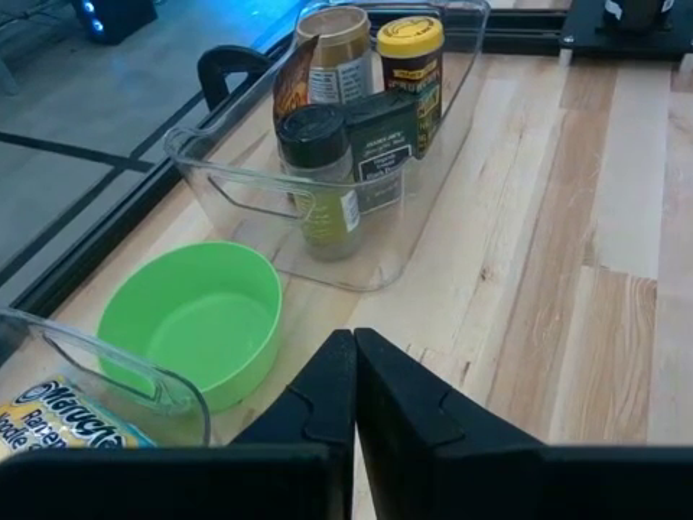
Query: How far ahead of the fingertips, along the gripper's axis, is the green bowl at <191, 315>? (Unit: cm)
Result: approximately 21 centimetres
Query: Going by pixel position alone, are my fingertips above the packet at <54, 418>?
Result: yes
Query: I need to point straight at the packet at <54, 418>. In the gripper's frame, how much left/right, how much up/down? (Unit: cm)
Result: 12 centimetres to the left / 8 centimetres down
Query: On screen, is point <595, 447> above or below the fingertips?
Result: below
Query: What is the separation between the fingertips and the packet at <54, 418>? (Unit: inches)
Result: approximately 6 inches
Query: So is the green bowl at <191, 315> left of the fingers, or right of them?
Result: left
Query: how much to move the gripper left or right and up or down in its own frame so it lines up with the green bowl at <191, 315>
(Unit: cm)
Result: 10 centimetres to the left / 10 centimetres down
